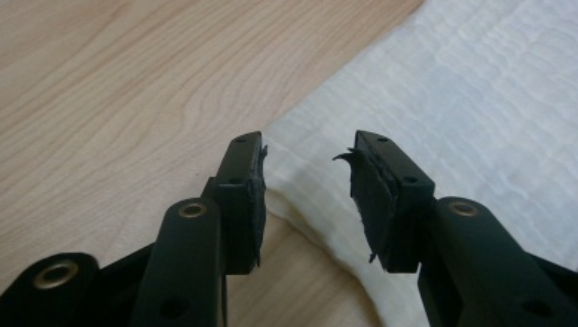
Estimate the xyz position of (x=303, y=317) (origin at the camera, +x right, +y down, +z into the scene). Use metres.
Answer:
(0.005, 0.057, 0.120)

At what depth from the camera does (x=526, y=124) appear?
0.499 ft

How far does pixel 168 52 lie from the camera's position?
159mm

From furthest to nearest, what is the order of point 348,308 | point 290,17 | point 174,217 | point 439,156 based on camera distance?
point 290,17
point 439,156
point 348,308
point 174,217

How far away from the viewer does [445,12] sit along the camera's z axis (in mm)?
173

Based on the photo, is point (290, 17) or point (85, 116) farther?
point (290, 17)

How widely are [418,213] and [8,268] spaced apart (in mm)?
148

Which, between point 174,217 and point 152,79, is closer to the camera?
point 174,217

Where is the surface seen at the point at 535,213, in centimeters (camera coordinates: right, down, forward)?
(10.5, 2.1, 13.7)

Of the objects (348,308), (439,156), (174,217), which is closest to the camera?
(174,217)

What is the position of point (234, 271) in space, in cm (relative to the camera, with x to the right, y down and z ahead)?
(-1.4, 2.7, 8.0)

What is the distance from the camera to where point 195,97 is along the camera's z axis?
151 mm

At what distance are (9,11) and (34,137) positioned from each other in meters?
0.08

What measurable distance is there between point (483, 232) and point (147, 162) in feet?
0.41

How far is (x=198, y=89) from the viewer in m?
0.15

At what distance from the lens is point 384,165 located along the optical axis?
0.09 m

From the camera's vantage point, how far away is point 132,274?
0.210ft

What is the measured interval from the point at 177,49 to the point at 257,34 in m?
0.04

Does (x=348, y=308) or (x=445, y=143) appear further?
(x=445, y=143)

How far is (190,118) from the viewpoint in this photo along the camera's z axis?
147mm

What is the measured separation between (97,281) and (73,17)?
0.540 feet

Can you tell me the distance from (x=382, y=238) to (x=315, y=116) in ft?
0.26

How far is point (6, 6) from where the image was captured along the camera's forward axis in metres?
0.17
